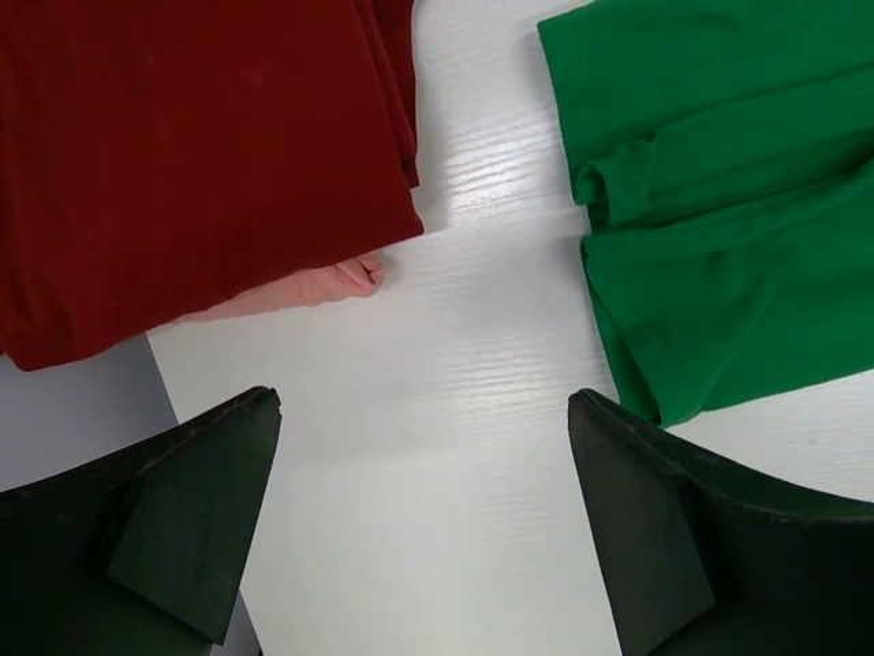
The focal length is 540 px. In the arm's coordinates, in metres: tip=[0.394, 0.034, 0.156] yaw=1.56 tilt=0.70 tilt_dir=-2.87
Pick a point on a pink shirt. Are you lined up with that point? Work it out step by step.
Pink shirt: at (306, 290)
Where the gripper would land, going straight down: (489, 308)
Error right in the image: about -0.092 m
Error up in the image: about 0.010 m
Image right, in the arm's axes = (cos(yaw), sin(yaw)) = (cos(1.56), sin(1.56)) = (0.011, 1.000)
Image up, in the arm's axes = (-sin(yaw), cos(yaw)) = (-1.000, 0.011)
Move = error right * image right + error up * image up = -0.092 * (0.011, 1.000) + 0.010 * (-1.000, 0.011) = (-0.011, -0.092) m
Goal = tip + move = (0.394, 0.034) + (-0.011, -0.092) = (0.383, -0.058) m
Distance to move = sqrt((-0.011)^2 + (-0.092)^2) = 0.093 m
Lined up (within 0.02 m)? 0.093 >= 0.02, so no
